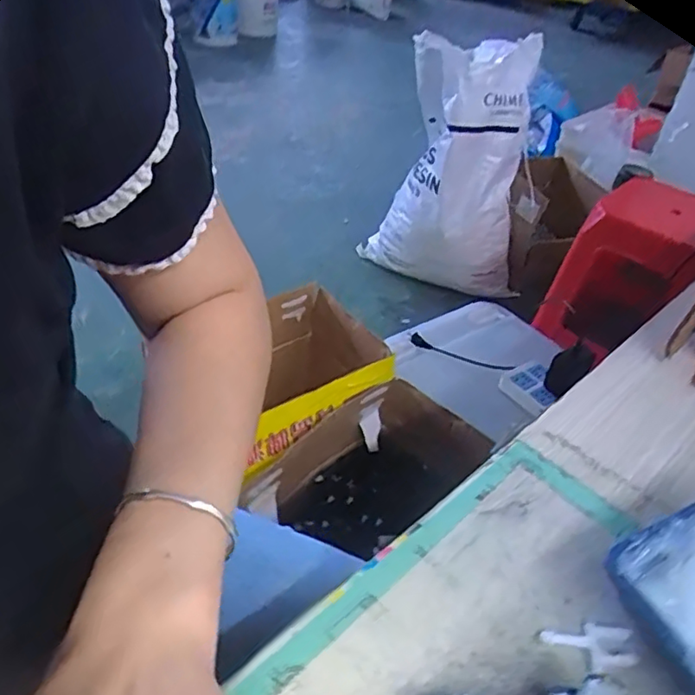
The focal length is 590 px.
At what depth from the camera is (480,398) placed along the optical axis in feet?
3.382

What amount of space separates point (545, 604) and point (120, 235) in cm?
26.6

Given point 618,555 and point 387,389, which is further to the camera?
point 387,389

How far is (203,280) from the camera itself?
0.332m

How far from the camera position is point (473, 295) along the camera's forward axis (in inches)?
65.28

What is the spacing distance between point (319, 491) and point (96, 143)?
0.669 metres

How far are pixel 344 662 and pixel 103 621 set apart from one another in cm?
11.5

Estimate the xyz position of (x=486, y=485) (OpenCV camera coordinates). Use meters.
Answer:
(0.082, 0.081, 0.350)

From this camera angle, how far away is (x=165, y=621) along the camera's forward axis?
208mm

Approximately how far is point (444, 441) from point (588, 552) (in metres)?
0.469

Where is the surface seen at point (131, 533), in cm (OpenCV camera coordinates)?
(-8.5, 7.3, 23.3)

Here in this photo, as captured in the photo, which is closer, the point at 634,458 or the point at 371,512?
the point at 634,458

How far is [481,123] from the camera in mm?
1477

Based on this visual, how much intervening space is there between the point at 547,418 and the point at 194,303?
240 millimetres

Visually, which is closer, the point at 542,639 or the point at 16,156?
the point at 16,156

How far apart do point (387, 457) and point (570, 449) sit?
0.503 metres

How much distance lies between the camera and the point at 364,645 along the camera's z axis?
10.84 inches

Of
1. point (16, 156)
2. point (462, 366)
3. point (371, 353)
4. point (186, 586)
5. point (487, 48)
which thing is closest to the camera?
point (16, 156)

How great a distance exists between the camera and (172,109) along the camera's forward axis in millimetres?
233

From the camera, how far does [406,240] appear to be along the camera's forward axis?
164.5 cm

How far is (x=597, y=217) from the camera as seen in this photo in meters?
1.205

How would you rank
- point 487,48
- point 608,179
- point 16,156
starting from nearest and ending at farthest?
point 16,156 < point 487,48 < point 608,179

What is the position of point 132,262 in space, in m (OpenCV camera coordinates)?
(-0.098, -0.039, 0.271)
